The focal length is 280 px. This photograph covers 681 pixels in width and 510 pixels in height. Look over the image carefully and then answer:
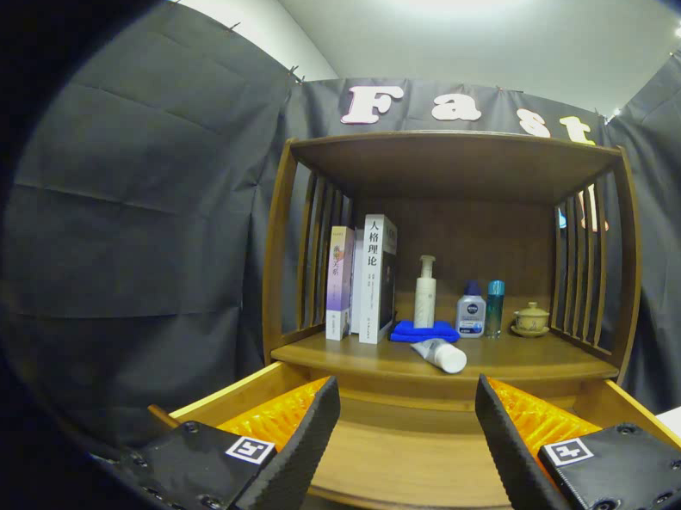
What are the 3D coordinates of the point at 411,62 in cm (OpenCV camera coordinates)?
(37.0, -158.5, 150.4)

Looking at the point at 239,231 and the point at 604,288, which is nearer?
the point at 604,288

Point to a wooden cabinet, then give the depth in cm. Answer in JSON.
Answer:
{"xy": [451, 164], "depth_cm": 46.2}

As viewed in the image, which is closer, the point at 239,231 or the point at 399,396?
the point at 399,396

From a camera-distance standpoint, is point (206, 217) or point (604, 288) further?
point (206, 217)

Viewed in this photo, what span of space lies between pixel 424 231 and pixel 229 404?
1.989 feet

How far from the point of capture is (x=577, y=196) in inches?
17.11

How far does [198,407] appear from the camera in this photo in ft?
0.790

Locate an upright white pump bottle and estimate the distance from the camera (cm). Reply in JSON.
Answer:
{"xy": [424, 291], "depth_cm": 56.8}

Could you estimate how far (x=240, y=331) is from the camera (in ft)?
3.097

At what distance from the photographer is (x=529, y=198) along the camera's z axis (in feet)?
1.820

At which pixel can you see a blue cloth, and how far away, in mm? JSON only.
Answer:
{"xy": [405, 332], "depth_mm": 513}

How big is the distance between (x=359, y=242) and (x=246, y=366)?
723mm

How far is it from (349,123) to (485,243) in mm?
964

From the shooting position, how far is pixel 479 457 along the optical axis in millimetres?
240

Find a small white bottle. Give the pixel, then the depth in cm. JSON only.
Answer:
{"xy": [470, 311], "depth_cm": 52.3}

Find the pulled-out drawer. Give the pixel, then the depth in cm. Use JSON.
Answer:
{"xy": [409, 465], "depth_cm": 24.7}

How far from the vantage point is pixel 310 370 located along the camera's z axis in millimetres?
473

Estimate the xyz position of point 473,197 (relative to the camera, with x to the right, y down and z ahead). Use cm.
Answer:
(31.9, -17.0, 62.8)

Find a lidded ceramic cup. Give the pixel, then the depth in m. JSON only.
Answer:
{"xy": [530, 319], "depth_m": 0.483}

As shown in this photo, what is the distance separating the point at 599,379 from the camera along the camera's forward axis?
241mm

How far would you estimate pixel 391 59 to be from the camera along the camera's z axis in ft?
4.973

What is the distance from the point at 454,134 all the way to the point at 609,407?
521 mm
